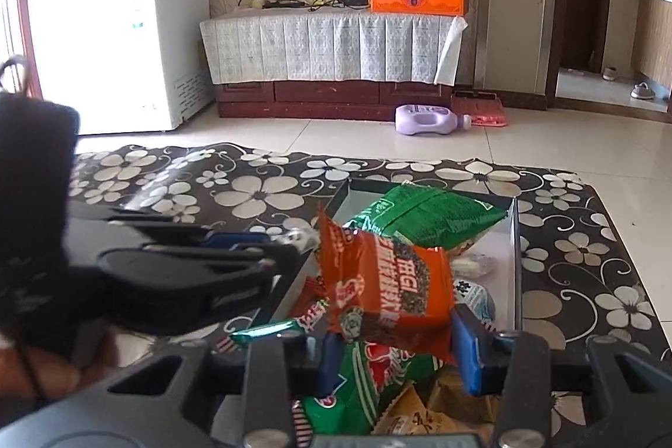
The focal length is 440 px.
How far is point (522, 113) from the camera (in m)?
2.146
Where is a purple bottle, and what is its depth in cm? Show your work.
Pixel: (412, 119)
Opposite edges: (395, 120), (470, 120)
Size in pixels = 470 - 395 = 75 px
Physical size ~ 33.2 cm
Depth = focal length * physical size / size in pixels = 440 * 33.2 / 75 = 194.8 cm
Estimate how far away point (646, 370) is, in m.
0.072
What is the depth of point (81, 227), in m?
0.160
